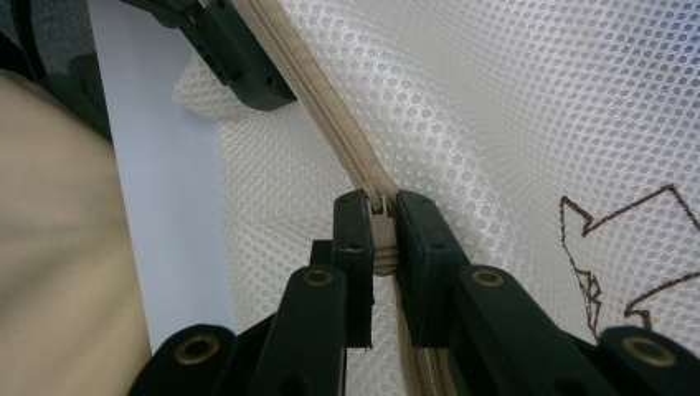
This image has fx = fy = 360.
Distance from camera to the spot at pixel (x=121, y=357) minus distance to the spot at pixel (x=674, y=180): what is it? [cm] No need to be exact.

6 centimetres

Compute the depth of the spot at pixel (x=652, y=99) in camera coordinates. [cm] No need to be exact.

13 centimetres

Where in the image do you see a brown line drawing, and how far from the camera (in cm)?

(x=628, y=240), 13 centimetres

